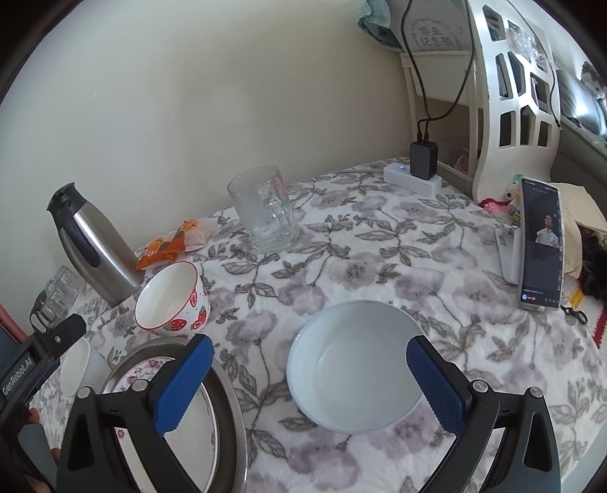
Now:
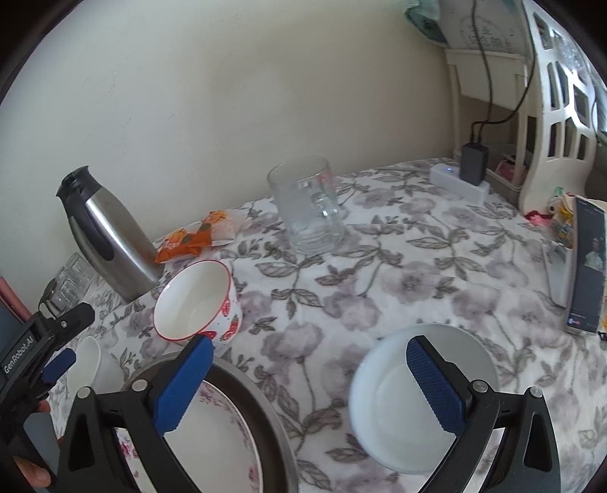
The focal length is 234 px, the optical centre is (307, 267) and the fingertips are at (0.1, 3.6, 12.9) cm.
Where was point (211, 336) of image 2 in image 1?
[182, 324]
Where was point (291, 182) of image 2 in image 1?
[246, 190]
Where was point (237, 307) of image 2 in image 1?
[204, 300]
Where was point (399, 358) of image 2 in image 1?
[335, 334]
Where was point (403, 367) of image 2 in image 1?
[341, 342]
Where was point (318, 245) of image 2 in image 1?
[276, 244]
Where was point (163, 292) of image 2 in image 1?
[143, 291]
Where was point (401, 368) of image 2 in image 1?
[338, 342]
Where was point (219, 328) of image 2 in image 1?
[188, 318]
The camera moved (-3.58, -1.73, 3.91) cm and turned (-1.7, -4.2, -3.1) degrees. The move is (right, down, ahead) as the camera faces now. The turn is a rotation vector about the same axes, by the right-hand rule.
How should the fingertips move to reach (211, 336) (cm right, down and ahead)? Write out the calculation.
Match in image 1: (182, 324)
Lens distortion: significant, but it mostly cancels in the depth
With the camera's turn undone = (182, 324) rotated by (1.7, 4.2, 3.1) degrees = (201, 309)
Disparity in y = 309 - 336 = -27 px
Pixels from centre = 309 - 267 = 42 px
Depth = (focal length * move down - pixels from centre * move ahead) / disparity = (234 * (-1.73) - 42 * 3.91) / (-27) = (-404.82 - 164.22) / (-27) = -569.04 / (-27) = 21.1 cm
Right of the camera: about -9.6 cm
Down from the camera: about 6.9 cm
Offset = (right, down, depth) - fingertips = (-9.6, 6.9, 21.1) - (0.1, 3.6, 12.9) = (-9.7, 3.3, 8.2) cm
Is that point where the fingertips would close? no
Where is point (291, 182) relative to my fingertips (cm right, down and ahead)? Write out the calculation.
Match in image 1: (246, 190)
Lens distortion: too large to triangulate
Estimated depth: about 25.2 cm
Right of the camera: about -1.8 cm
Down from the camera: about -9.6 cm
Offset = (right, down, depth) - fingertips = (-1.8, -9.6, 25.2) - (0.1, 3.6, 12.9) = (-1.9, -13.2, 12.3) cm
Is that point where the fingertips would close? no
